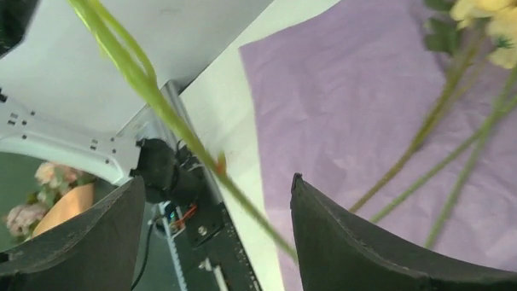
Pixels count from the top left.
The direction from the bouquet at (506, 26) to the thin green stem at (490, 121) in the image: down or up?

down

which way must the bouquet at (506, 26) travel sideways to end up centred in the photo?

left

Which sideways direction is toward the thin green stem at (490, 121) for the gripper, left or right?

right

